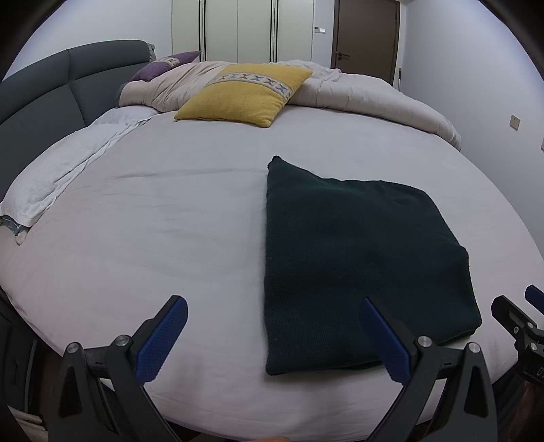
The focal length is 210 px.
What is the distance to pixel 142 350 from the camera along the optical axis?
0.199 feet

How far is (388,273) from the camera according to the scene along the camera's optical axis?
171 millimetres

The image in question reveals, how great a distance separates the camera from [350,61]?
1.829 metres

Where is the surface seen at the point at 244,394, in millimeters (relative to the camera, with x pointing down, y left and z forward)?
(132, 22, 133)

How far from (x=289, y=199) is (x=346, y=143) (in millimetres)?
365

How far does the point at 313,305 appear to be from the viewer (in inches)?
6.38

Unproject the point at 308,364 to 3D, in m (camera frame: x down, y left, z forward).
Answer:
(0.095, -0.027, 0.129)

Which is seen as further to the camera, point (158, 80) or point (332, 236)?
point (158, 80)

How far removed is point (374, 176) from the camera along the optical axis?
373mm

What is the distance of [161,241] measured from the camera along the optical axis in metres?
0.260

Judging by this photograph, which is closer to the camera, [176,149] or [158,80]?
[176,149]

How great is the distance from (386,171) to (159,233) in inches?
17.71

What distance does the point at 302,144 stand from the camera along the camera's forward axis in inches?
18.81

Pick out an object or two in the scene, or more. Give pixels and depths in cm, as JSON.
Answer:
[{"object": "yellow pillow", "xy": [245, 94], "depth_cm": 60.9}]

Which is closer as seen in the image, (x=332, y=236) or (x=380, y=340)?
(x=380, y=340)

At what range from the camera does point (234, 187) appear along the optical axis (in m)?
0.347

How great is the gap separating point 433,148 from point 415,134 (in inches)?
5.56

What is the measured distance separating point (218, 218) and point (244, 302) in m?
0.136
